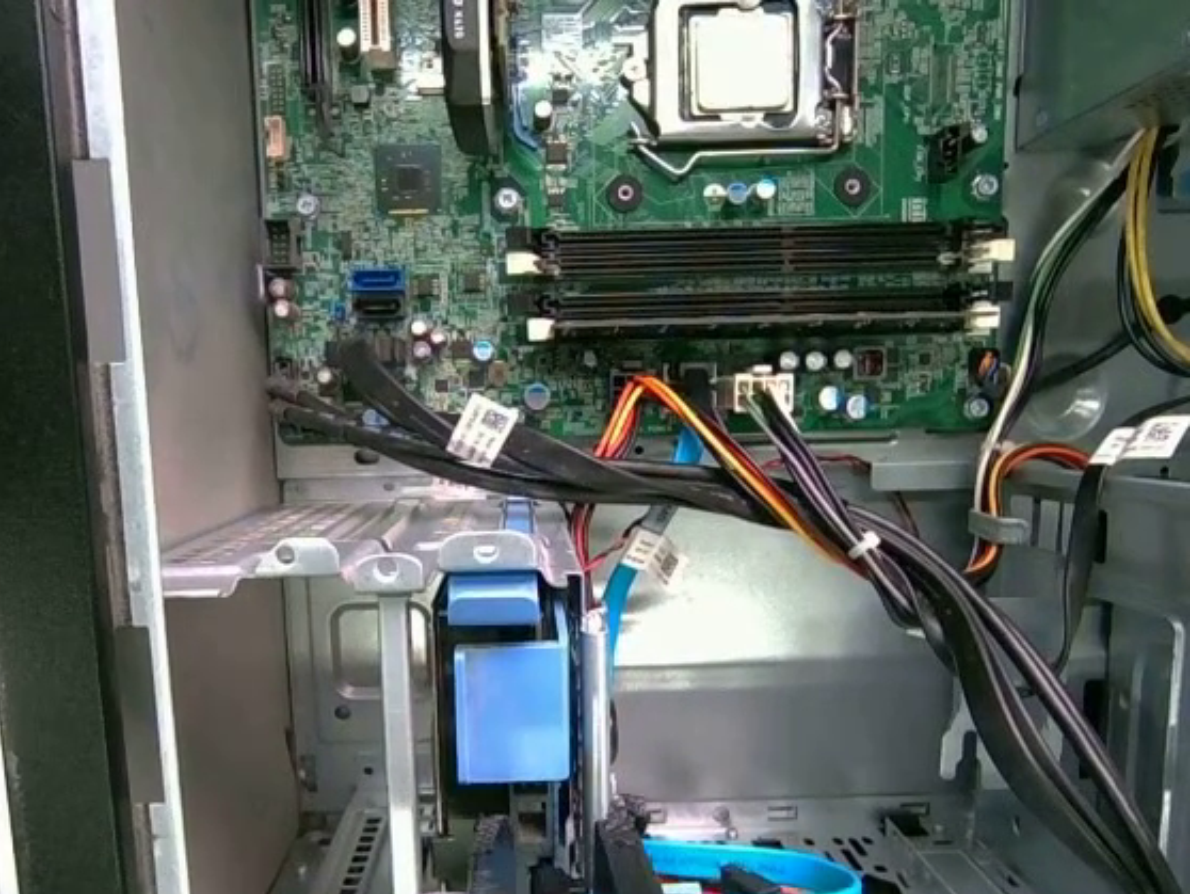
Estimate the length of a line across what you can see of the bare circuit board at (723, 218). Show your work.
True size ≈ 24.1 cm
Endpoints: (265, 218), (999, 218)
Size in pixels = 999 - 265 = 734 px
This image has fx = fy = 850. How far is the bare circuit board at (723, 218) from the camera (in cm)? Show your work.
Distance = focal length × true size / size in pixels = 850 × 24.1 / 734 = 27.9 cm
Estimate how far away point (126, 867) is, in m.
0.144
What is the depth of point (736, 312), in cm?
27.2
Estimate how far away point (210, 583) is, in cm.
15.4
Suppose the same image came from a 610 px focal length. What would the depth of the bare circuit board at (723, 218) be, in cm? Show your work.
Distance = focal length × true size / size in pixels = 610 × 24.1 / 734 = 20.0 cm
